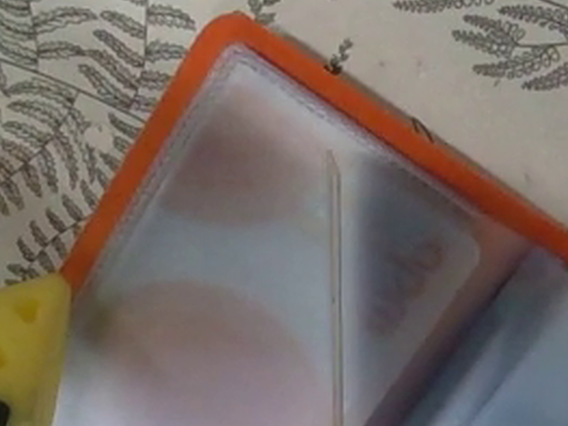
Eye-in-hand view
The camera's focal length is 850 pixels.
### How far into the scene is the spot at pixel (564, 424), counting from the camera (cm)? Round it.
14 cm

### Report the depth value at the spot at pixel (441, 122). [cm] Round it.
15 cm

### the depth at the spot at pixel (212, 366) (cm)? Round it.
17 cm

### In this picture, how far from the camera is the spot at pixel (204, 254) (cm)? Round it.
17 cm

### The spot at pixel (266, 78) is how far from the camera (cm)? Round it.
16 cm

